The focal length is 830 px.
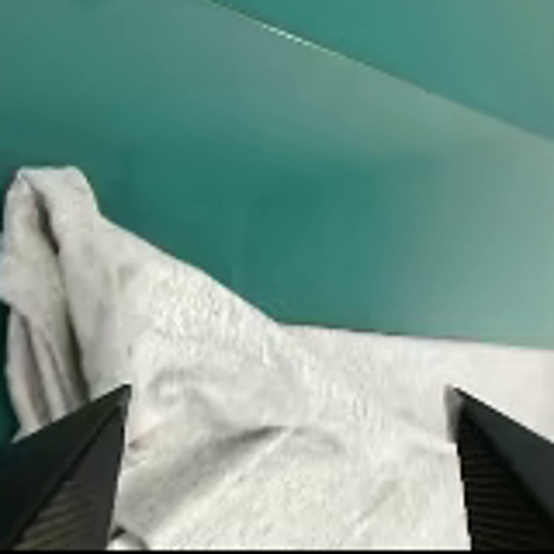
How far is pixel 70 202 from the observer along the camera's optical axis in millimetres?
264

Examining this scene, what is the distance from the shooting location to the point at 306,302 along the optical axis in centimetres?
35.4

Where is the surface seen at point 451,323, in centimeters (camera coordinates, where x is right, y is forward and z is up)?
(9.0, 42.8, -2.4)

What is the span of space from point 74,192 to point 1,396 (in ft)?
0.222

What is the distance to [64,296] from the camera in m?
0.261

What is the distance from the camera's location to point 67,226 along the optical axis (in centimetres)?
26.1

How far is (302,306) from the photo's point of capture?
0.352 m

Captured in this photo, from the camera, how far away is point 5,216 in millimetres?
257

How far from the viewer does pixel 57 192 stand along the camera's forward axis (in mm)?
262

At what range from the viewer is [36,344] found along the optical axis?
25.3 centimetres

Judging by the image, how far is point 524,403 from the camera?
463 mm

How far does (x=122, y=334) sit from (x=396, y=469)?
15.6cm

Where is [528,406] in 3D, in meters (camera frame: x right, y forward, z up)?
(0.141, 0.464, -0.073)

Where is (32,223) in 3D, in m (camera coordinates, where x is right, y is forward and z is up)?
(-0.075, 0.258, 0.017)
